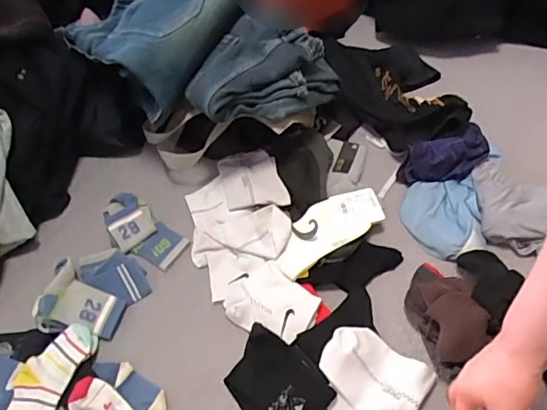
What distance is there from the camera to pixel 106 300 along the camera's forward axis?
71.1cm

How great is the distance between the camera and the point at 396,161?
0.856m

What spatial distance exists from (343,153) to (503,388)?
508 millimetres

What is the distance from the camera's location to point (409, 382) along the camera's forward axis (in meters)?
0.601

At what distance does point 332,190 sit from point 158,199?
29.6 cm

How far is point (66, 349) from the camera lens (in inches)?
26.08

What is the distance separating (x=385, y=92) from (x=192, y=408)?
634mm

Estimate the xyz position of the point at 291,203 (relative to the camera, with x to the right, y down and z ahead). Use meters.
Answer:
(0.029, -0.003, 0.762)

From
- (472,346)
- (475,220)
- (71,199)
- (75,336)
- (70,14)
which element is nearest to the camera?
(472,346)

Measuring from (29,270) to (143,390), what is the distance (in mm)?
289

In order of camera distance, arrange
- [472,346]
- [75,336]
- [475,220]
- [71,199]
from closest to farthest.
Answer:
[472,346], [75,336], [475,220], [71,199]

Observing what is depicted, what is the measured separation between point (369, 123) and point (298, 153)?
0.164 meters

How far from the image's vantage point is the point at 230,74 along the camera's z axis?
727 mm

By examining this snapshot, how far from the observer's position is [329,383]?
0.605 meters

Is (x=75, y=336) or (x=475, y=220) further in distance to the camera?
(x=475, y=220)

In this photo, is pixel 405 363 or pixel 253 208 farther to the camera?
pixel 253 208

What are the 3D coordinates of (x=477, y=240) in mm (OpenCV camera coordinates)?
(307, 53, 723)

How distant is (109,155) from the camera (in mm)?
891

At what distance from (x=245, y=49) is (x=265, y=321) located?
1.369 feet

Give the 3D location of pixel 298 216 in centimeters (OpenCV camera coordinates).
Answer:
(4.0, 1.8, 74.7)

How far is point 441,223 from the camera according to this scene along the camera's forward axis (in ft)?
2.461

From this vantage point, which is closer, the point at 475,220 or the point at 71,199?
the point at 475,220

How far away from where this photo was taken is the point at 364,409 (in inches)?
23.58
